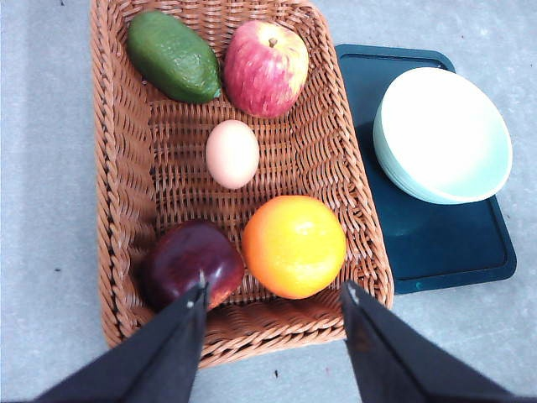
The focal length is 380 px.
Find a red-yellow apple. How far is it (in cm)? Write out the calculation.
Position in the image: (265, 66)
Endpoints: (250, 113), (279, 25)
Span in pixels = √((279 - 250)² + (113 - 25)²) = 93 px
Actual span ≈ 7.6 cm
Depth = focal length × actual span / span in pixels = 380 × 7.6 / 93 = 31.1 cm
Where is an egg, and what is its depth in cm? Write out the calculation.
Position in the image: (232, 149)
Endpoints: (232, 120), (232, 189)
Span in pixels = 189 - 120 = 69 px
Actual span ≈ 5.6 cm
Depth = focal length × actual span / span in pixels = 380 × 5.6 / 69 = 30.8 cm
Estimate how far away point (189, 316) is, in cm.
10.1
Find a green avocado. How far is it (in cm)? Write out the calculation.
Position in the image: (170, 54)
Endpoints: (154, 85), (195, 33)
Span in pixels = √((195 - 154)² + (85 - 33)²) = 66 px
Actual span ≈ 5.4 cm
Depth = focal length × actual span / span in pixels = 380 × 5.4 / 66 = 31.1 cm
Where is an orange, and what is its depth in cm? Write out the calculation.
Position in the image: (294, 237)
Endpoints: (255, 212), (334, 278)
Span in pixels = √((334 - 255)² + (278 - 212)²) = 103 px
Actual span ≈ 7.4 cm
Depth = focal length × actual span / span in pixels = 380 × 7.4 / 103 = 27.3 cm
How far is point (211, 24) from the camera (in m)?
0.345
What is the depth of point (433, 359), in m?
0.080
